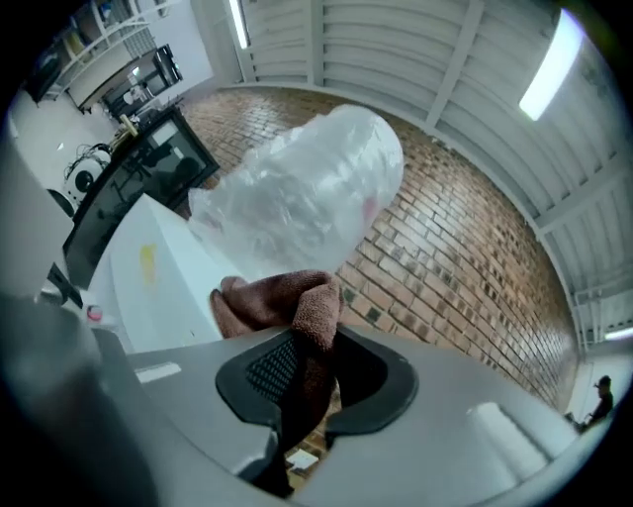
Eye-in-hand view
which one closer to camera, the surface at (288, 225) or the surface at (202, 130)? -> surface at (288, 225)
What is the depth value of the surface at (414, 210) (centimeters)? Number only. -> 62.3
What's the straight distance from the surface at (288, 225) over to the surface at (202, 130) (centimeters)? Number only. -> 177.5
